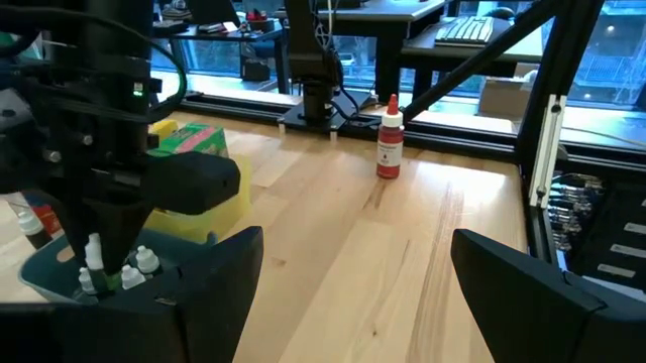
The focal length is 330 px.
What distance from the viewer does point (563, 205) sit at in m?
0.51

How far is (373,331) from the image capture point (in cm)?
28.2

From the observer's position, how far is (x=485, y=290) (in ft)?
0.28

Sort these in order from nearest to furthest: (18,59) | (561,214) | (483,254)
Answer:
(483,254), (18,59), (561,214)

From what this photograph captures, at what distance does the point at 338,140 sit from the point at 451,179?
0.21 metres

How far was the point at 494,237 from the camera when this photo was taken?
1.229ft

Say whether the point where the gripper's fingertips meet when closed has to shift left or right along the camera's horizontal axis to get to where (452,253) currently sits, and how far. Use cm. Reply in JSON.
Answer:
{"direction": "right", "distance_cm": 3.1}

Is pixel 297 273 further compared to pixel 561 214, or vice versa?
pixel 561 214

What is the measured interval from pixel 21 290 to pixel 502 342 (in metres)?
0.44

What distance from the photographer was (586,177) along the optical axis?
479mm

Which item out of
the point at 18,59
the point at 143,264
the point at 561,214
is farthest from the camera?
the point at 561,214

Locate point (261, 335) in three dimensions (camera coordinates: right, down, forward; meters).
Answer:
(-0.056, 0.130, 0.281)

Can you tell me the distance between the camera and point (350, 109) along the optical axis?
0.64 metres

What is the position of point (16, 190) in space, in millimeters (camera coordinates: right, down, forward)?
(-149, 3, 156)

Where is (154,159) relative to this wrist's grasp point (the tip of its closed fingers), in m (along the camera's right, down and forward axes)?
(-0.118, -0.035, 0.095)

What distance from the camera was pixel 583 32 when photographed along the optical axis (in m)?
0.39

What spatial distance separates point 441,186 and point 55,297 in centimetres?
43.9

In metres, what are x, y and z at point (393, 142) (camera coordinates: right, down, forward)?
(0.092, -0.058, 0.452)

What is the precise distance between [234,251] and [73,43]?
184 mm

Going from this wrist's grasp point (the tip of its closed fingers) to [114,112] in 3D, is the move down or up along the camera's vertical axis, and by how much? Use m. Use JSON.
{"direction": "up", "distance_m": 0.062}

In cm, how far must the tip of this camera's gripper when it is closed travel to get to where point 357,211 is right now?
31.3

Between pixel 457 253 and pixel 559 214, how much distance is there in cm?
53.7

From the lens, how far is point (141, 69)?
0.21 metres

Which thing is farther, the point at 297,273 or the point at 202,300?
the point at 297,273

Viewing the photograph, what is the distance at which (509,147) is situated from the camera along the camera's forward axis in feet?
1.71

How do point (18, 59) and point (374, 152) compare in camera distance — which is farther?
point (374, 152)

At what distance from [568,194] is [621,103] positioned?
326.6 cm
